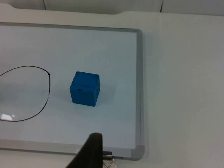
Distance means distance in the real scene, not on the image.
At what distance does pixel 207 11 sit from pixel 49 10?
517 millimetres

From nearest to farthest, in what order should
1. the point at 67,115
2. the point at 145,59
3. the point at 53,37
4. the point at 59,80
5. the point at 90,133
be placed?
the point at 90,133
the point at 67,115
the point at 59,80
the point at 145,59
the point at 53,37

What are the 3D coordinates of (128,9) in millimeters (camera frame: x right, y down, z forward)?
(56, -250, 736)

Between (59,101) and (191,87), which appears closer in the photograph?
(59,101)

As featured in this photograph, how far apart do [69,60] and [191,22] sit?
39.8 centimetres

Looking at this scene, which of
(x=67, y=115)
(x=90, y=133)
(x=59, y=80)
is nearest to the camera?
(x=90, y=133)

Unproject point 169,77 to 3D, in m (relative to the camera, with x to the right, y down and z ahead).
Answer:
(0.138, -0.015, 0.521)

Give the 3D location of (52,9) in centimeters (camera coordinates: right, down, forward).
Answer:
(-20.7, -26.2, 76.5)

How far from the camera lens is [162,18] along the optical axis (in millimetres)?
693

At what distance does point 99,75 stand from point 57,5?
375 millimetres

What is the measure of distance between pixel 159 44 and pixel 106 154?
1.150ft

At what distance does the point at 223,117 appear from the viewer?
0.447 m

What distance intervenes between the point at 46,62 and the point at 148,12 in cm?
37.7

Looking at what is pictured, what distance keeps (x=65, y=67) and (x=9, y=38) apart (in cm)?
20.7

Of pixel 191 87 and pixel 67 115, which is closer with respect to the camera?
pixel 67 115

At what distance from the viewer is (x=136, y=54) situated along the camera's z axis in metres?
0.570

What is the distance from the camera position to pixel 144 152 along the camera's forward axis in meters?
0.396

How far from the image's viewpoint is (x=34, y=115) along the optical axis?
445 mm

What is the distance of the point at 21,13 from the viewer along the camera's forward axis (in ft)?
2.325

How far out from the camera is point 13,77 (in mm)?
517

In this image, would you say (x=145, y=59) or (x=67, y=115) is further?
(x=145, y=59)

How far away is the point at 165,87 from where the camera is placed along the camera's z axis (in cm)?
50.0

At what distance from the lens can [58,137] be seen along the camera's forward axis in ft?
1.353
